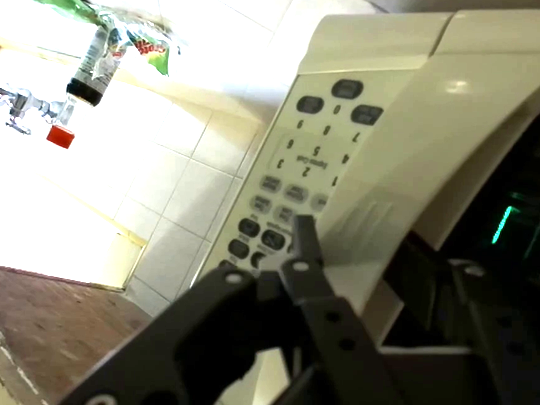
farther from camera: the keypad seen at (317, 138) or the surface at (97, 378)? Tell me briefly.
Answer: The keypad seen at (317, 138), I'd say.
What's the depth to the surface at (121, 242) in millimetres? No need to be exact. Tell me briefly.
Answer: Estimated at 807 mm.
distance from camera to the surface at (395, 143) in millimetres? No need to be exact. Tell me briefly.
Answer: Roughly 176 mm.
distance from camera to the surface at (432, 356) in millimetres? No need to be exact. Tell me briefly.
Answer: About 95 mm from the camera.
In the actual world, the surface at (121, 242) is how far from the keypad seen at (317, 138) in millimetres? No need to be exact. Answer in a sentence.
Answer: I get 655 mm.
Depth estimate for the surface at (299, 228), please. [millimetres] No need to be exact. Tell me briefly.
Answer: 156 mm from the camera.
